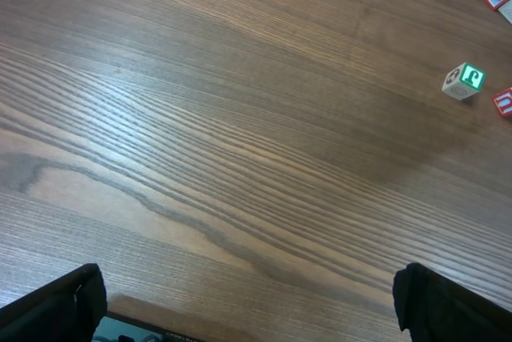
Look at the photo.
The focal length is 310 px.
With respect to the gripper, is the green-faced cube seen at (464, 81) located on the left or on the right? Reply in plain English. Horizontally, the green-faced cube seen at (464, 81) is offset from the gripper to the right.
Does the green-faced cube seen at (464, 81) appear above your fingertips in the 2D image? Yes.
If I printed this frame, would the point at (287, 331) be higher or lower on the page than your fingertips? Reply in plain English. The point at (287, 331) is lower in the frame.
